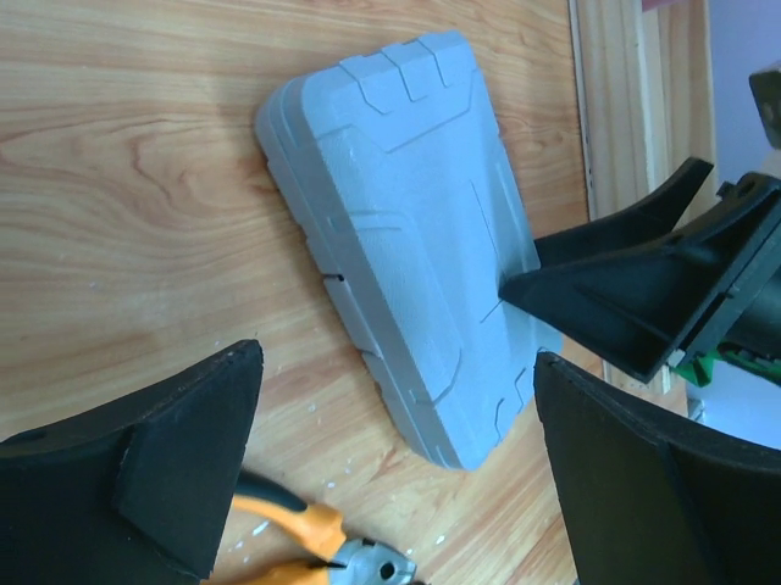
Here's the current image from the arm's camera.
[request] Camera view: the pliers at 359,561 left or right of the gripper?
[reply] left
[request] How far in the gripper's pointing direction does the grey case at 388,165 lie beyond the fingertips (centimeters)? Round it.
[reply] 8 centimeters
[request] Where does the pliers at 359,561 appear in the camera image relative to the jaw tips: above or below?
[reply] below
